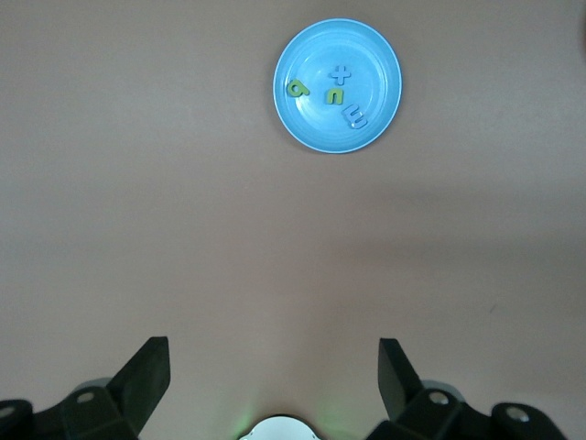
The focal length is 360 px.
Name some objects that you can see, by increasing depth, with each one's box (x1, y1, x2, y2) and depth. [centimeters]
- blue plus sign: [331, 66, 351, 85]; 56.3 cm
- green letter: [287, 79, 309, 97]; 56.8 cm
- blue plate: [273, 18, 402, 153]; 56.8 cm
- green letter: [327, 88, 343, 104]; 56.8 cm
- blue letter: [342, 104, 367, 129]; 57.6 cm

